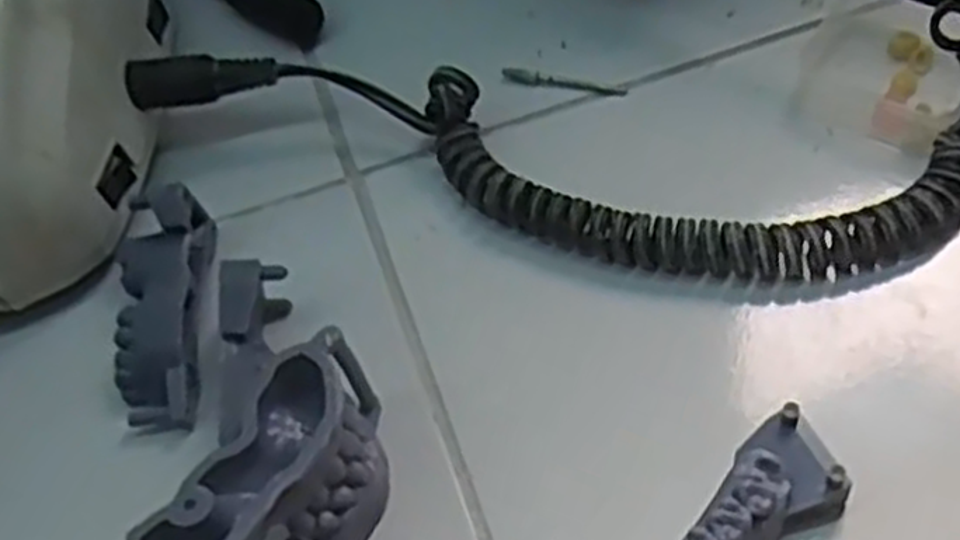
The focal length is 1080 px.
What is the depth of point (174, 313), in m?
0.31
